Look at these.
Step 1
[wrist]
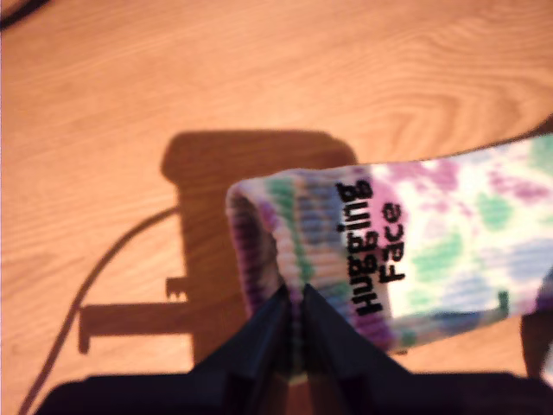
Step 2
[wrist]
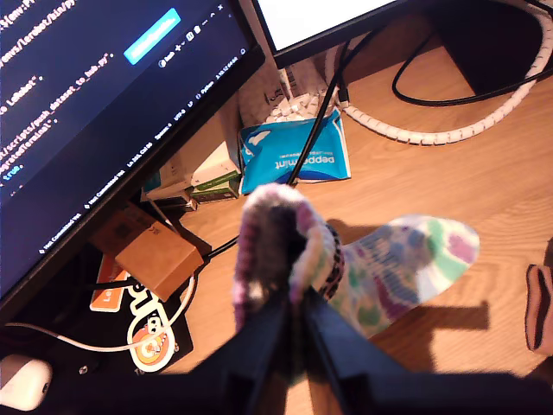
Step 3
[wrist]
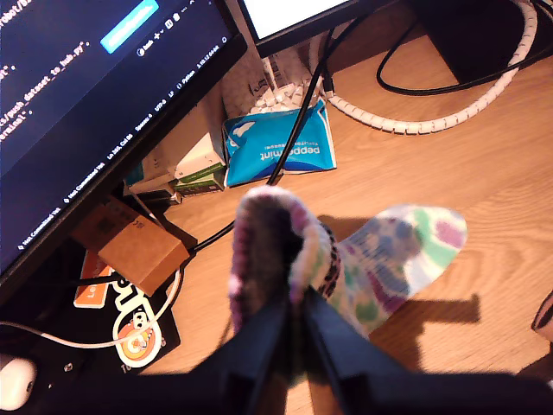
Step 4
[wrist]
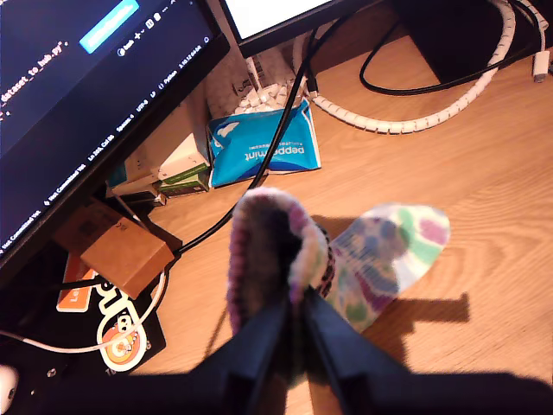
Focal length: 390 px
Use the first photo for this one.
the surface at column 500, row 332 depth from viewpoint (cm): 17
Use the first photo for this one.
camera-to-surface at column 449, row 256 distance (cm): 17
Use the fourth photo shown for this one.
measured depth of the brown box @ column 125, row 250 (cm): 36
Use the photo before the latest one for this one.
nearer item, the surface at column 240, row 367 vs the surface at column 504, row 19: surface at column 240, row 367
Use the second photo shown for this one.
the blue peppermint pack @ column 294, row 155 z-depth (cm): 39
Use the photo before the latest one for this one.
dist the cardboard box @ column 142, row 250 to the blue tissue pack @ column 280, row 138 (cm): 17
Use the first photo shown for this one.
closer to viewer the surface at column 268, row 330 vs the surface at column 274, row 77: surface at column 268, row 330
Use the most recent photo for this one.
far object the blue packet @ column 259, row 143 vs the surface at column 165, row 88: blue packet @ column 259, row 143
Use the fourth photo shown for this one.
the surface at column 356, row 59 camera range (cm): 45
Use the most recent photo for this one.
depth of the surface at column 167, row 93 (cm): 31
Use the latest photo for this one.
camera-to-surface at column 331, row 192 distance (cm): 39
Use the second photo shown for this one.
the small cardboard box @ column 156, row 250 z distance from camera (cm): 37
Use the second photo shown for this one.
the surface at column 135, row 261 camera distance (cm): 37
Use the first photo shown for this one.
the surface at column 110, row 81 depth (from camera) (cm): 20
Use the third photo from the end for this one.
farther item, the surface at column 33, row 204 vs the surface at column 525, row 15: surface at column 525, row 15
